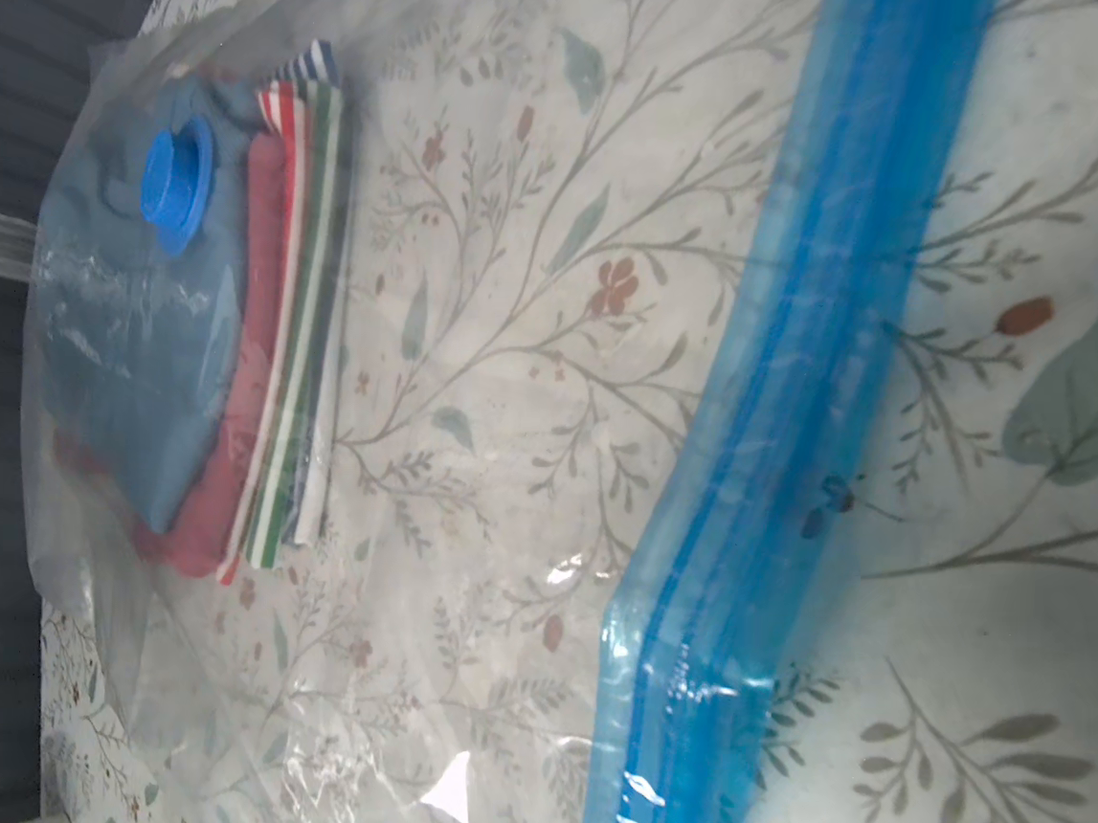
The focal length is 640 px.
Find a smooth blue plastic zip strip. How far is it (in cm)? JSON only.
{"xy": [723, 510], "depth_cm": 14.7}
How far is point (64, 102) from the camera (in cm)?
59.1
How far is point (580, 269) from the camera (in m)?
0.191
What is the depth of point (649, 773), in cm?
15.3
